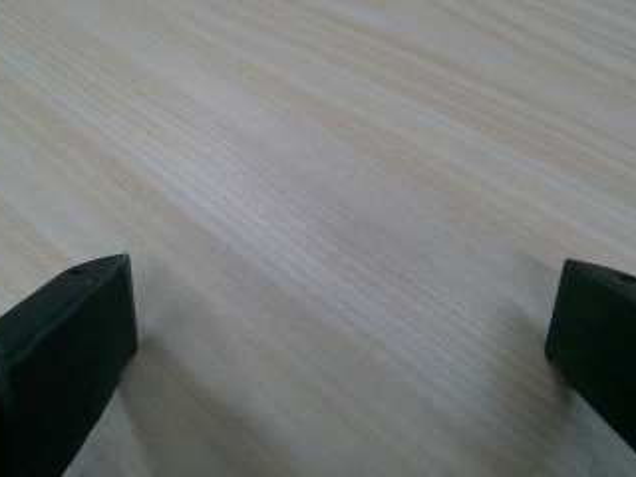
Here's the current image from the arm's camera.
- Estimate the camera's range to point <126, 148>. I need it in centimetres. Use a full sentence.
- Along the camera's viewing axis, point <126, 148> is 12.3 cm out.
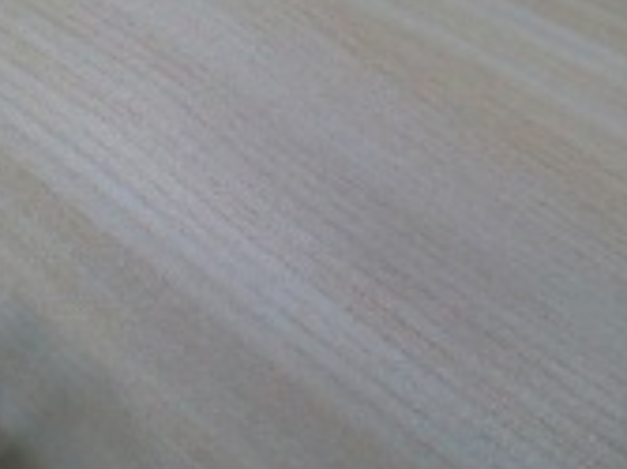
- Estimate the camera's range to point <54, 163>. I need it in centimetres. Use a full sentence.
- Along the camera's viewing axis, point <54, 163> is 11.9 cm out.
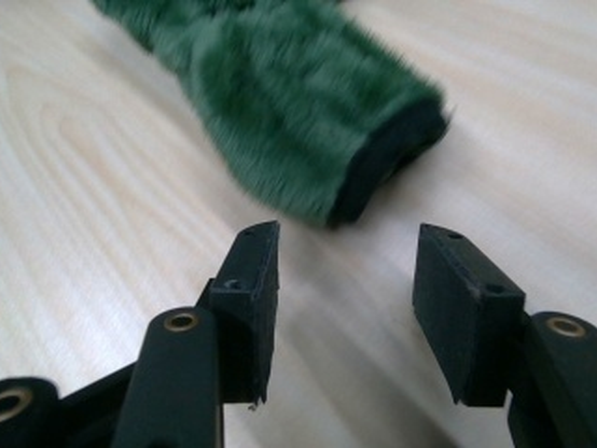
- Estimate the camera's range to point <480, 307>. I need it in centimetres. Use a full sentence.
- Along the camera's viewing axis, point <480, 307> is 6.6 cm out.
